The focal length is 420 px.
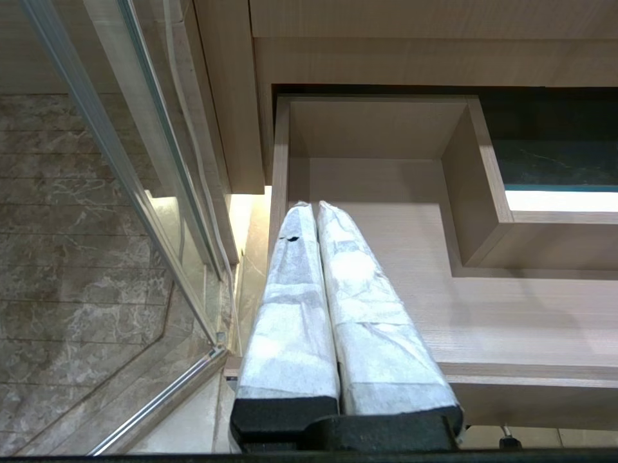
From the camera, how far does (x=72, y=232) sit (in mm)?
816

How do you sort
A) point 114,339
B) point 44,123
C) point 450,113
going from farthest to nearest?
point 44,123 > point 114,339 > point 450,113

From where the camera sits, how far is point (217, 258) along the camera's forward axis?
0.716 metres

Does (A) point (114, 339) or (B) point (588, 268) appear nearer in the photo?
(B) point (588, 268)

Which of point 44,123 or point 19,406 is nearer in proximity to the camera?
point 19,406

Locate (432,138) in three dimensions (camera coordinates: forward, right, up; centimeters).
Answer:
(63.1, 18.0, 13.6)

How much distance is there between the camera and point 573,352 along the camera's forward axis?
21.02 inches

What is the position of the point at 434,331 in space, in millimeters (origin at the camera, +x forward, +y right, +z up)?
(528, 154, -124)

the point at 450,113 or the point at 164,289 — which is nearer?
the point at 450,113

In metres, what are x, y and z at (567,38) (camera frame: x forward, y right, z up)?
(0.486, 0.283, 0.213)

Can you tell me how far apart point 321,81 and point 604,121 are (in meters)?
0.568

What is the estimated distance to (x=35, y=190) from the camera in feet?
2.827

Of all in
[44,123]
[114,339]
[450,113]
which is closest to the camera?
[450,113]

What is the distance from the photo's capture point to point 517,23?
467 mm

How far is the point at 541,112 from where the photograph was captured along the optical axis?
78.8cm

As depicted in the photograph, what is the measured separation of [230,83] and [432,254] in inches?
13.73

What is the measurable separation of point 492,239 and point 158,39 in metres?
0.427

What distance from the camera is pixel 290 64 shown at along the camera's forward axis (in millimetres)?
505

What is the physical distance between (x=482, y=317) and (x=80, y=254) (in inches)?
28.11

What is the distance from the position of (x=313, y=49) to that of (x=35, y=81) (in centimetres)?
85.9

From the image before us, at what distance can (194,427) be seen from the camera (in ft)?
2.201

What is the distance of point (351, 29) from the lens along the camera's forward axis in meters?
0.462

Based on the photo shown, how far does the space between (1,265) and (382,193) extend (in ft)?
2.367
